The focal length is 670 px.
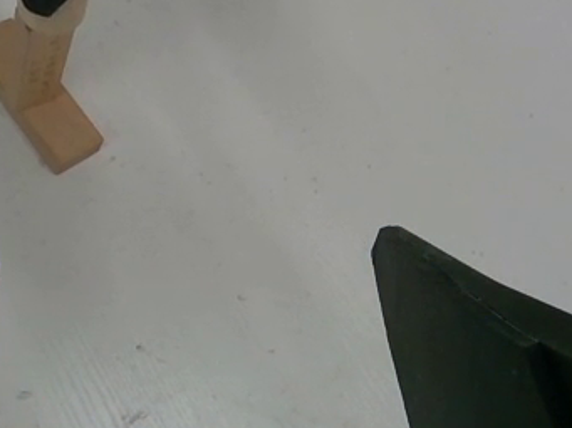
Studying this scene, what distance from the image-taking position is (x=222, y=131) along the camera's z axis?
39.9cm

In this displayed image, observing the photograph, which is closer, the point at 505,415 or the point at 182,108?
the point at 505,415

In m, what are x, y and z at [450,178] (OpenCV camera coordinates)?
(0.110, -0.025, 0.466)

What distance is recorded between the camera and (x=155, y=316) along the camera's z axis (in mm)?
342

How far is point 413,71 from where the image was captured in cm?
48.8

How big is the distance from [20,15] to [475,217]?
12.63 inches

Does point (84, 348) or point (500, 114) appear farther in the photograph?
point (500, 114)

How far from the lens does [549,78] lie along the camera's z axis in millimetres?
551

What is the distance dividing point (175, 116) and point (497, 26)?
0.30 metres

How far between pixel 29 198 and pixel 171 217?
78 millimetres

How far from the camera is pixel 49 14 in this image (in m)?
0.24

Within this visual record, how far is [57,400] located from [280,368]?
0.387 feet

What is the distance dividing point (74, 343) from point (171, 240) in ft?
0.25

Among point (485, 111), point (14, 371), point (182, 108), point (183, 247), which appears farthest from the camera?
point (485, 111)

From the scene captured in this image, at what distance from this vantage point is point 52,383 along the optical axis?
310 mm

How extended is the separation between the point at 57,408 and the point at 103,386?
0.02 meters

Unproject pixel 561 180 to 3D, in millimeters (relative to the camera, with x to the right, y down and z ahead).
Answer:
(201, -26, 513)

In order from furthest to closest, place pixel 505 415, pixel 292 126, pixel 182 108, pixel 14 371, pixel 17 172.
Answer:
1. pixel 292 126
2. pixel 182 108
3. pixel 17 172
4. pixel 14 371
5. pixel 505 415

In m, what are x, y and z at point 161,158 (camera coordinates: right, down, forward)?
(-0.071, -0.032, 0.375)

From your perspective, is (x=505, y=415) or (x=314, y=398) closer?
(x=505, y=415)

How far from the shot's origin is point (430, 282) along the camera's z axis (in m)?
0.12

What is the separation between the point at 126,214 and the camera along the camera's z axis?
0.35m

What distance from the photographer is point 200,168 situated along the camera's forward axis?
38.4 centimetres
